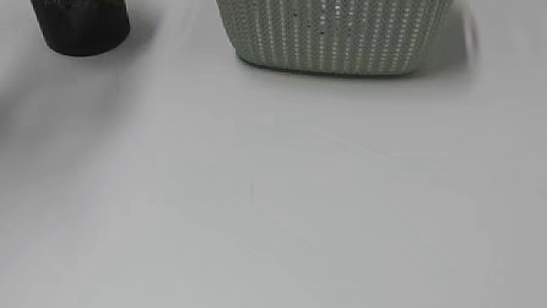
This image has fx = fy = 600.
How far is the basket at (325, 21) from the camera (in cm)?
48.2
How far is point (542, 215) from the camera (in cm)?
42.7
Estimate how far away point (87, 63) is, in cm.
51.9
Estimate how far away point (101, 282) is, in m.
0.385
